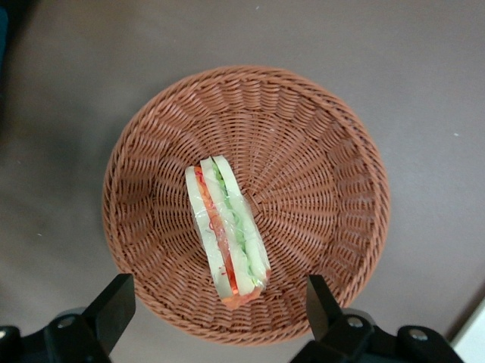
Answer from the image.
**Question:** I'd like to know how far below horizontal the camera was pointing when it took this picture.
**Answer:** 83 degrees.

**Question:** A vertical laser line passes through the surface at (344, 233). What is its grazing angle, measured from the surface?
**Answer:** 31 degrees.

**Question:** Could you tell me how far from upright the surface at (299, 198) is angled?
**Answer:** 88 degrees.

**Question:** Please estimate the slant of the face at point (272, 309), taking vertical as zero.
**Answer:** 32 degrees.

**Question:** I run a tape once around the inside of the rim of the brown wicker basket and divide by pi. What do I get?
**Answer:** 27 centimeters.

